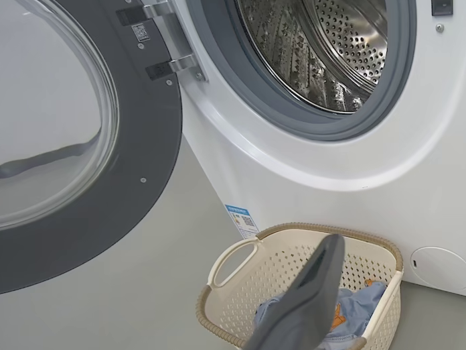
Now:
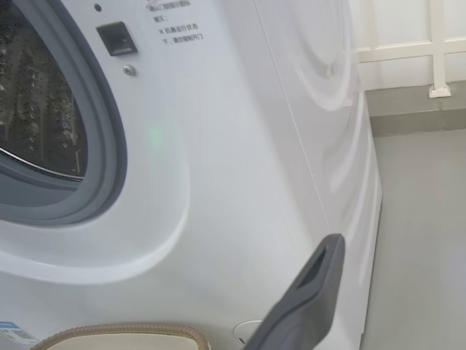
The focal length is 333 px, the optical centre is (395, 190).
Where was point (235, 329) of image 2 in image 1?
[415, 251]
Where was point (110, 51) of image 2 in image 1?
[432, 12]
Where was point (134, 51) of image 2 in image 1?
[450, 14]
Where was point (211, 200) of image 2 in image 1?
[458, 138]
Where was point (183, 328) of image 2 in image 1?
[381, 239]
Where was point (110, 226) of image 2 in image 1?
[359, 148]
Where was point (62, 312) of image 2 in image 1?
[291, 208]
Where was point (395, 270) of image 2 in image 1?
out of view
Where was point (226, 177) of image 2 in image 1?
out of view
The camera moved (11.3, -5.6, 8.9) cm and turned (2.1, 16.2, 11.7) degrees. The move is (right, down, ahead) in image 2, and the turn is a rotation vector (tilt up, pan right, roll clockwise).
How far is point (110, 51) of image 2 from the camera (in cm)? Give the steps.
Match in image 1: (432, 12)
Lens distortion: too large to triangulate
Depth ≈ 22.9 cm
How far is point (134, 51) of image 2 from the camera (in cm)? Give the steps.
Match in image 1: (450, 14)
Lens distortion: too large to triangulate
Depth ≈ 22.8 cm
